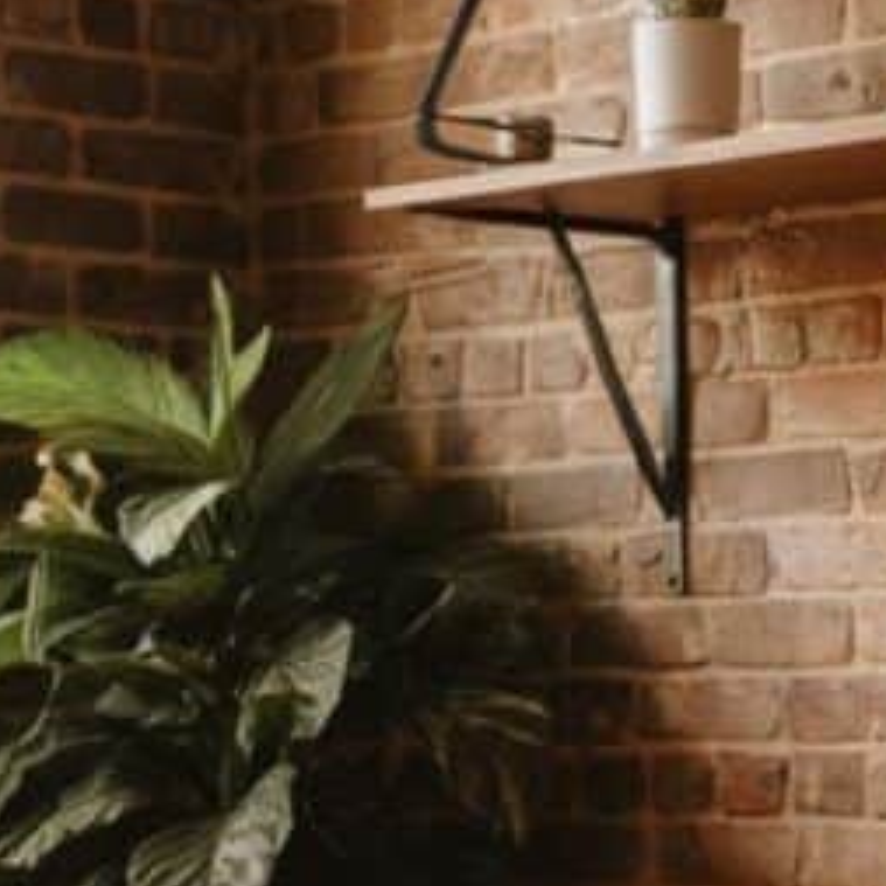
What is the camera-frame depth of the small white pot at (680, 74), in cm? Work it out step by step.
Opposite edges: (684, 12), (684, 146)
True size across the view ~ 14.0 cm
Size in pixels = 146 - 12 = 134 px
Focal length ~ 3400 px
Distance = focal length * true size / size in pixels = 3400 * 14.0 / 134 = 355.2 cm
